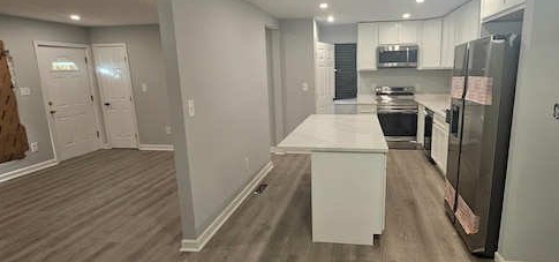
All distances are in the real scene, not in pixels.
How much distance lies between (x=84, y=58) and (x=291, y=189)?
4.79 meters

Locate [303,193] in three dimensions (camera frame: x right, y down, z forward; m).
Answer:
(0.32, 0.77, 3.63)

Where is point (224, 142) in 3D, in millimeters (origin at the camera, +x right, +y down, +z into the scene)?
(-560, 121, 3200)

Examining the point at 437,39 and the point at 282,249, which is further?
the point at 437,39

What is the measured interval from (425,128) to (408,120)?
0.48 m

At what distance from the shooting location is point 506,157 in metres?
1.93

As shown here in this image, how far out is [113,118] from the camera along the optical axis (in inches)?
245

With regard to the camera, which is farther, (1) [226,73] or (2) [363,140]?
(1) [226,73]

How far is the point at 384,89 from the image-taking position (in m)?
5.61

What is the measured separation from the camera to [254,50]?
398 cm

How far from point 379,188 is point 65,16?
5.10m

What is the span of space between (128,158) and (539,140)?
5.81 meters

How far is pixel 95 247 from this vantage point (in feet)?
9.19

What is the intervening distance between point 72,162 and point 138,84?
5.62ft

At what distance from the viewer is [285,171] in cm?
449

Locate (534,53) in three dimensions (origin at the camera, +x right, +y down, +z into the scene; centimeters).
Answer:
(163, -49, 170)

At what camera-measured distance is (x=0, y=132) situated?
15.2 ft

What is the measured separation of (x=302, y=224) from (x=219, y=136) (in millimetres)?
1209

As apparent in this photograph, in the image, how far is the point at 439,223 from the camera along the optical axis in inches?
106

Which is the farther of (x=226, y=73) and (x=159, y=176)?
(x=159, y=176)

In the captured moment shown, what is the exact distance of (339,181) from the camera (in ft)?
7.95

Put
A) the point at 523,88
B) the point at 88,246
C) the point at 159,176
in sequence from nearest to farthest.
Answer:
the point at 523,88 < the point at 88,246 < the point at 159,176

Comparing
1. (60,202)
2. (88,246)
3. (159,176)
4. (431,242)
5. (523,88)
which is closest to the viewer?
(523,88)
